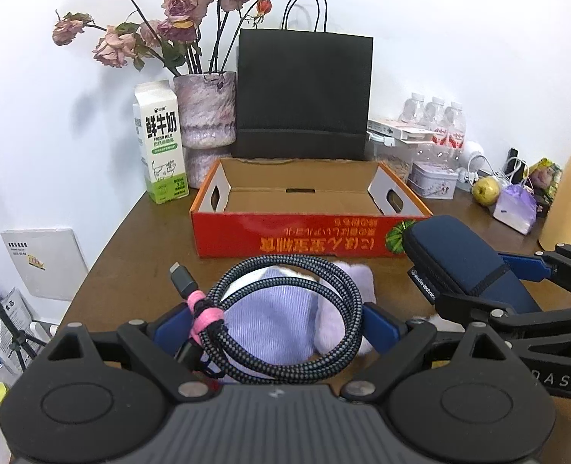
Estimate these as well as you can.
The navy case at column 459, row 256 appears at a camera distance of 16.0 centimetres.
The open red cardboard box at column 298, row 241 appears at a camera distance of 36.9 centimetres.
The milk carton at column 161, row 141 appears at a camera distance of 46.5 centimetres.
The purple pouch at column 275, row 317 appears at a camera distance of 28.2 centimetres.
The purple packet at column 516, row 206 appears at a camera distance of 47.6 centimetres.
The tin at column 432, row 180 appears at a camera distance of 56.7 centimetres.
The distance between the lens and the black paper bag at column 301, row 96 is 49.3 centimetres.
